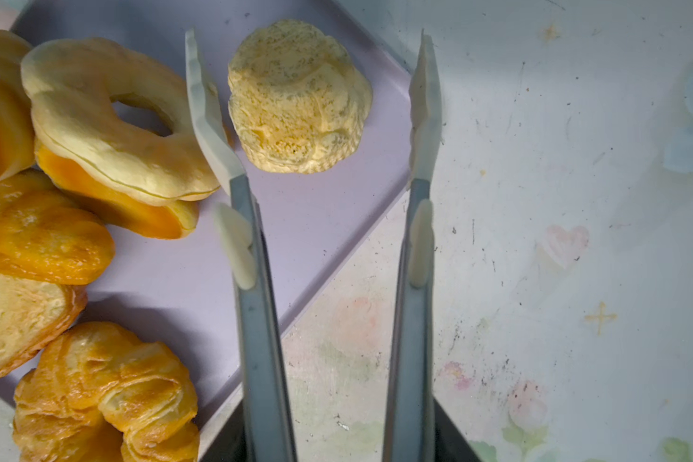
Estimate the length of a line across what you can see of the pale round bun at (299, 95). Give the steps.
True span ≈ 8.2 cm
Edges: (233, 123), (360, 71)
Span in pixels = √((360 − 233)² + (123 − 71)²) = 137 px
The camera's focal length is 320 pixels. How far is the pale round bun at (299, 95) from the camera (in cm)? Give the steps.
Depth = focal length × true span ÷ span in pixels = 320 × 8.2 ÷ 137 = 19.2 cm
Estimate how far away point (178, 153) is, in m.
0.17
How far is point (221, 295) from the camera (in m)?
0.25
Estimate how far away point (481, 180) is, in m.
0.24
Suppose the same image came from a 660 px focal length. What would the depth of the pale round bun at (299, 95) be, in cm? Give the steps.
Depth = focal length × true span ÷ span in pixels = 660 × 8.2 ÷ 137 = 39.5 cm
